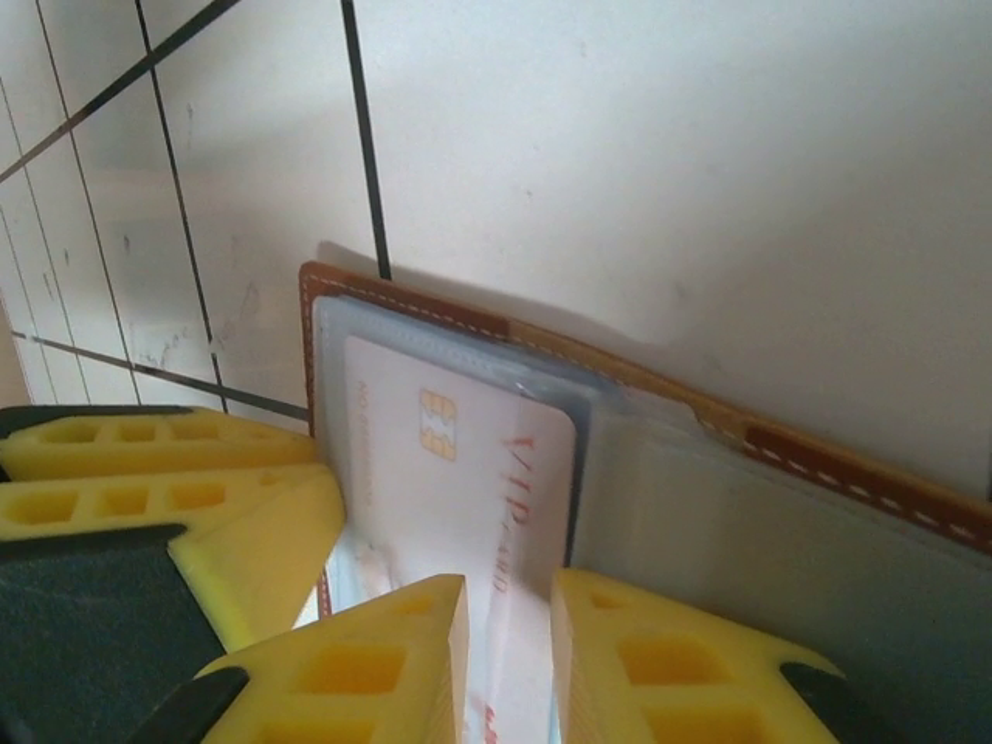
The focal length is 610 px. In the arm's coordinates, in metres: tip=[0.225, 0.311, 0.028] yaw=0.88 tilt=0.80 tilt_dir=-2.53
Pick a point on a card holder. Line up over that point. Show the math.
Card holder: at (715, 507)
Where the gripper would land: (531, 589)
Gap right in the picture ~ 0.025 m
Gap up in the picture ~ 0.020 m
Picture right, in the arm's axes = (cos(yaw), sin(yaw)) = (cos(0.88), sin(0.88)) = (0.637, 0.771)
Picture up, in the arm's axes = (-sin(yaw), cos(yaw)) = (-0.771, 0.637)
Move = gap right * picture right + gap up * picture up = 0.025 * (0.637, 0.771) + 0.020 * (-0.771, 0.637) = (0.001, 0.032) m
New position = tip + move = (0.225, 0.311) + (0.001, 0.032) = (0.226, 0.343) m
Distance to move = sqrt(0.001**2 + 0.032**2) = 0.032 m
Lined up before the move (within 0.02 m)? 0.032 >= 0.02, so no
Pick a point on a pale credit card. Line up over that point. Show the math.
Pale credit card: at (459, 484)
Where the gripper would land: (531, 589)
Gap right in the picture ~ -0.016 m
Gap up in the picture ~ 0.014 m
Picture right, in the arm's axes = (cos(yaw), sin(yaw)) = (cos(0.88), sin(0.88)) = (0.637, 0.771)
Picture up, in the arm's axes = (-sin(yaw), cos(yaw)) = (-0.771, 0.637)
Move = gap right * picture right + gap up * picture up = -0.016 * (0.637, 0.771) + 0.014 * (-0.771, 0.637) = (-0.021, -0.003) m
New position = tip + move = (0.225, 0.311) + (-0.021, -0.003) = (0.204, 0.308) m
Distance to move = sqrt((-0.021)**2 + (-0.003)**2) = 0.021 m
Lined up before the move (within 0.02 m)? 0.021 >= 0.02, so no
